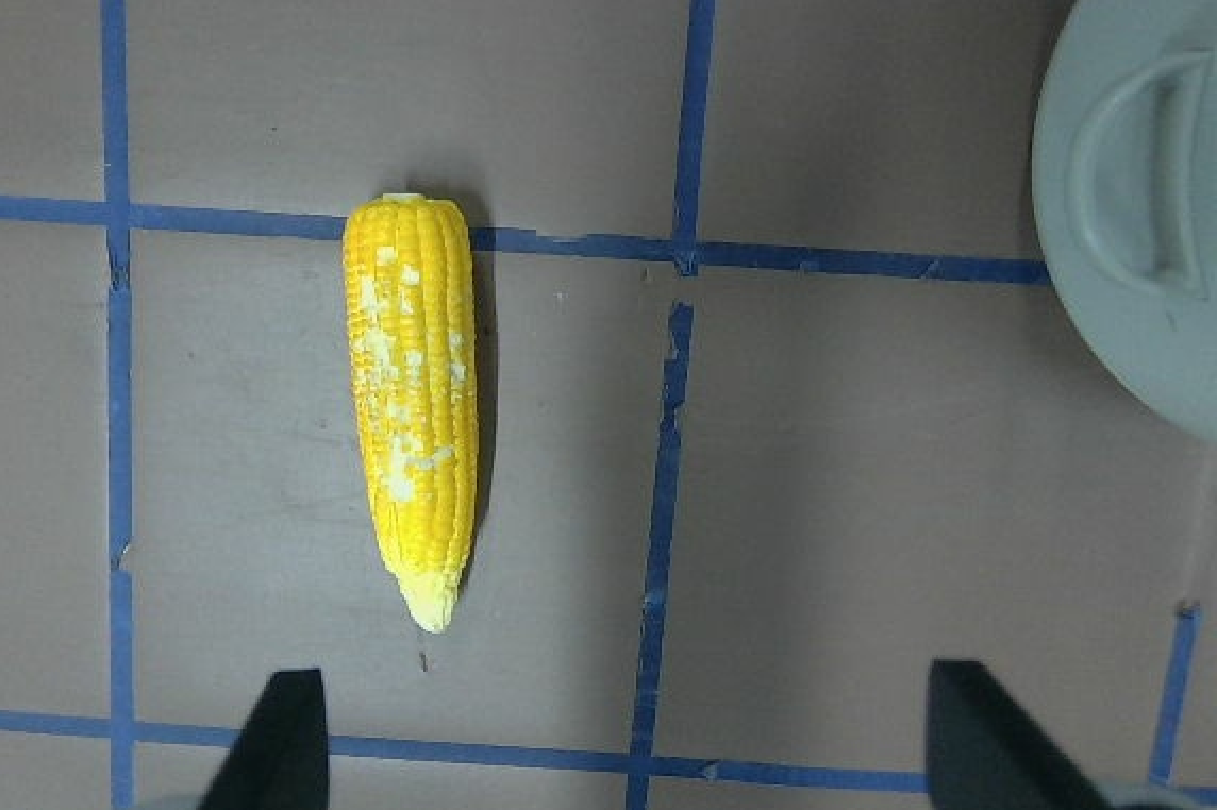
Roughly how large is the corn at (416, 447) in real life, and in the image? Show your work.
Actual span ≈ 18.5 cm
Endpoints: (404, 193), (426, 631)
Apparent span = √((426 - 404)² + (631 - 193)²) = 439 px
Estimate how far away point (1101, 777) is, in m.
0.45
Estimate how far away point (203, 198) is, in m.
0.41
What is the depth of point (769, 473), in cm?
42.8
